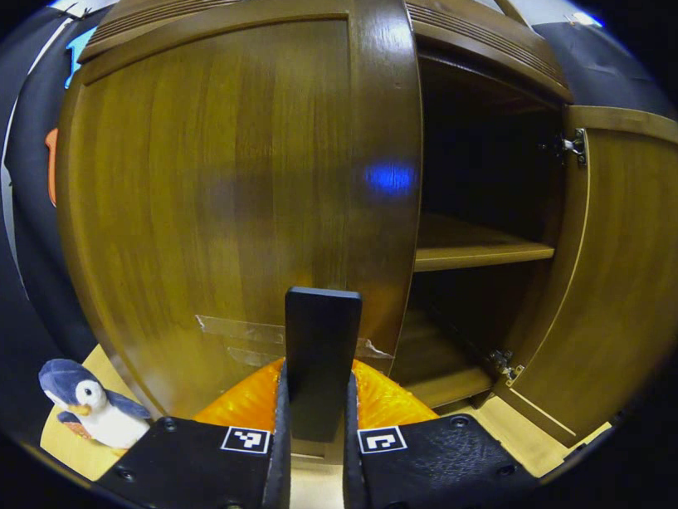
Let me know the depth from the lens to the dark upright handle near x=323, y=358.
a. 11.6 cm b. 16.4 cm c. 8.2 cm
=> a
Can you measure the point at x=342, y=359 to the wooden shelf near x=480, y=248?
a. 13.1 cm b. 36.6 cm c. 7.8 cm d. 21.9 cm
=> d
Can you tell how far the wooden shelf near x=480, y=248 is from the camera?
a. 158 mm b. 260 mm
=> b
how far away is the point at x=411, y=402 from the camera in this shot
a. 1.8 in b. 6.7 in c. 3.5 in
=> c
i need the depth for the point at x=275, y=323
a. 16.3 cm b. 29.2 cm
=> a
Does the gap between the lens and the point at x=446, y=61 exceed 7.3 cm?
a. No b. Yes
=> b
